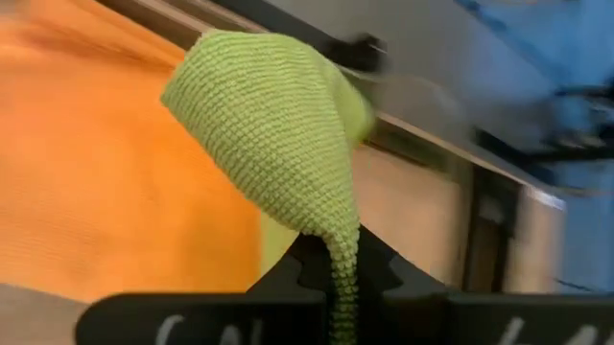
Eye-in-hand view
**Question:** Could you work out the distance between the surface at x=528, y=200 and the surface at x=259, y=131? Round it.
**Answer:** Straight line: 0.40m.

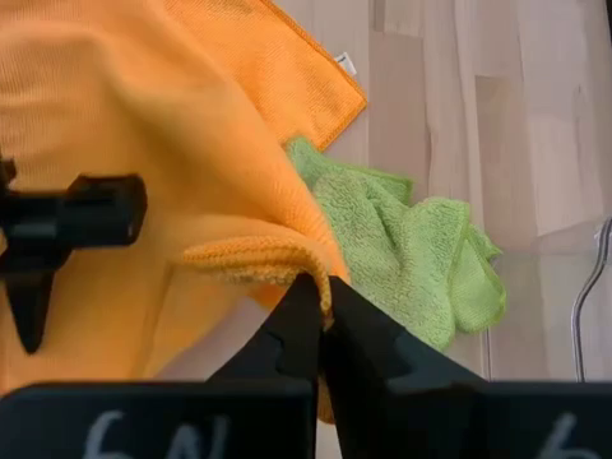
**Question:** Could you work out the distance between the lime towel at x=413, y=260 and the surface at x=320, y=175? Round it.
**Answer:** Straight line: 0.08m.

